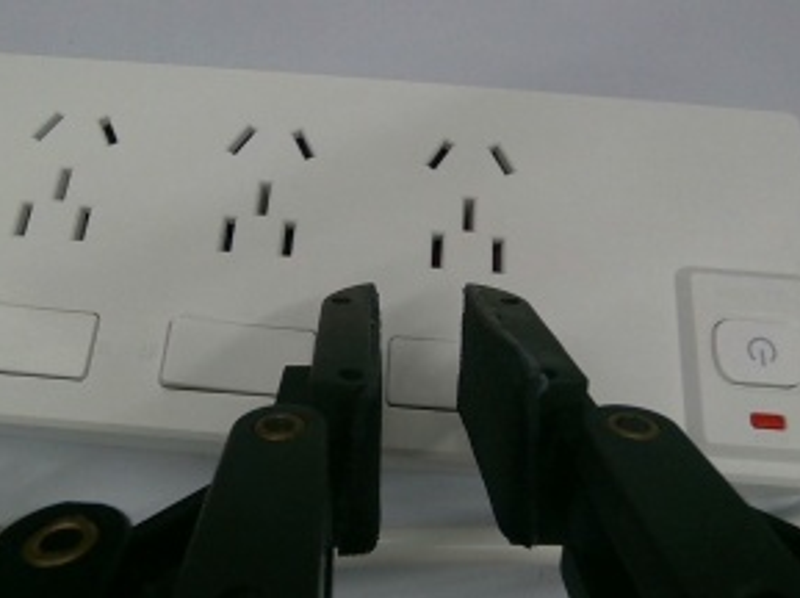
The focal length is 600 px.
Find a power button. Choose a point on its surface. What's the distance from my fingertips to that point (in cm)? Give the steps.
Where the fingertips would meet: at (433, 343), depth ≈ 11.2 cm
Power button: at (759, 347), depth ≈ 11.7 cm
Ahead = object depth - fingertip depth = 11.7 - 11.2 = 0.5 cm
Right of the fingertips ≈ 6.5 cm
Down from the fingertips ≈ 0.1 cm
Total distance = √(ahead² + right² + down²) = √(0.5² + 6.5² + 0.1²) = 6.5 cm
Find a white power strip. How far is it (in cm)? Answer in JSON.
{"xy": [109, 217], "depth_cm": 12.7}
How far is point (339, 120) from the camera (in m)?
0.135
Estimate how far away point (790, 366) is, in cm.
11.6
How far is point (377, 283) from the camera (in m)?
0.123
